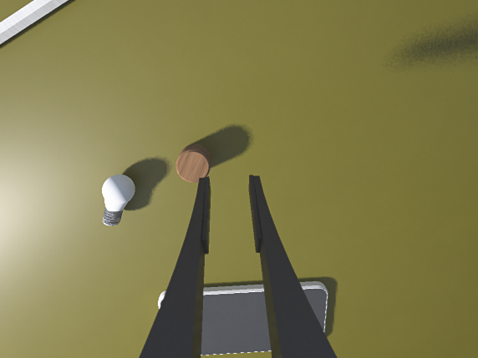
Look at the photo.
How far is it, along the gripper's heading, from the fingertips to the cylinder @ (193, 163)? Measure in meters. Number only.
0.055

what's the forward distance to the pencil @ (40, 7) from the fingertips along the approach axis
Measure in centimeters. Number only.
11.0

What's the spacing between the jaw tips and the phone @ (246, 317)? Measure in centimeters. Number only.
18.9

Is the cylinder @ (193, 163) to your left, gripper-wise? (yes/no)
Yes

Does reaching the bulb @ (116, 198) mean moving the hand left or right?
left

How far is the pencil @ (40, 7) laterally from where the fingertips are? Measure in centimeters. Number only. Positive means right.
-12.2

